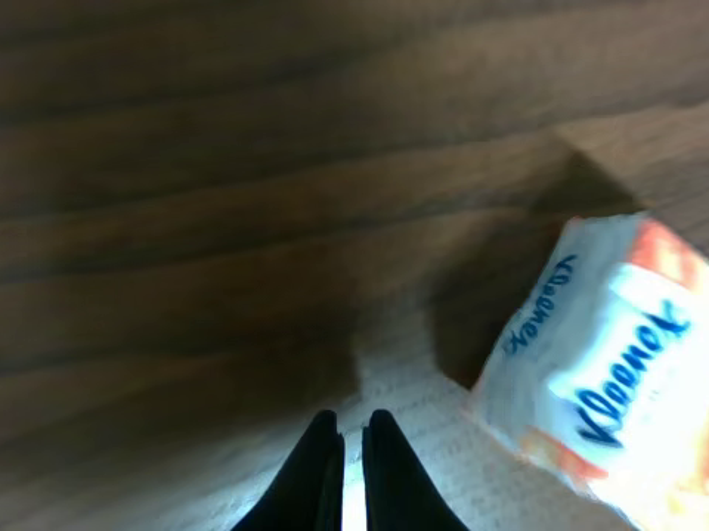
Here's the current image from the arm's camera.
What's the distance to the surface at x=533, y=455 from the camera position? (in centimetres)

8.7

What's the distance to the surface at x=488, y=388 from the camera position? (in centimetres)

9.8

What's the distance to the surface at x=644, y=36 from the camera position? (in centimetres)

11.2

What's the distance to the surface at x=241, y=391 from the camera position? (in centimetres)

10.2

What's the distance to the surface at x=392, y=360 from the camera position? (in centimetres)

10.8

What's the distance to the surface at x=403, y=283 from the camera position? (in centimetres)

10.6

